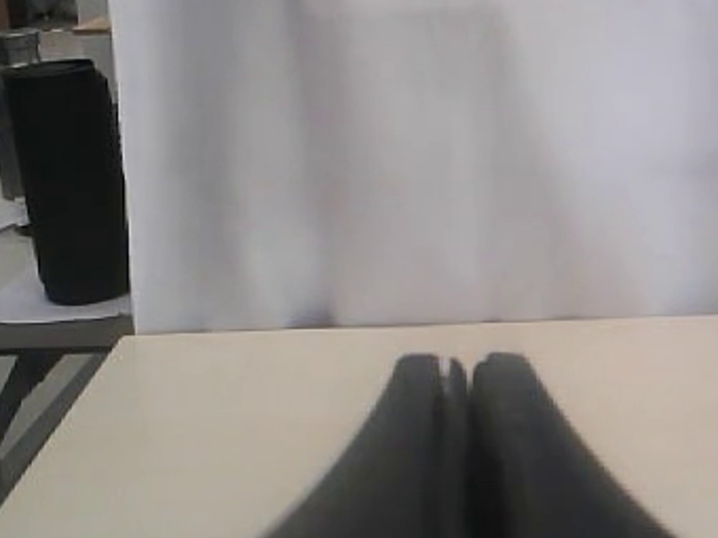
Of the spot at pixel (3, 252) and the spot at pixel (666, 186), which sits deeper in the scene?
A: the spot at pixel (3, 252) B: the spot at pixel (666, 186)
=> A: the spot at pixel (3, 252)
Depth to the spot at pixel (626, 311), please.
A: 335 mm B: 708 mm
=> B: 708 mm
Can you tell how far the spot at pixel (349, 287) is from the camera?
A: 369 mm B: 727 mm C: 2820 mm D: 1432 mm
=> B: 727 mm
Tell me the distance from the viewpoint to the spot at pixel (155, 275).
A: 733 mm B: 487 mm
=> A: 733 mm
I need the actual distance from the spot at pixel (155, 275) to the spot at pixel (3, 252), not the on-screen one.
A: 679 mm B: 300 mm C: 451 mm
=> B: 300 mm
What's the depth to the spot at pixel (469, 5)?
A: 391 mm B: 644 mm
=> B: 644 mm
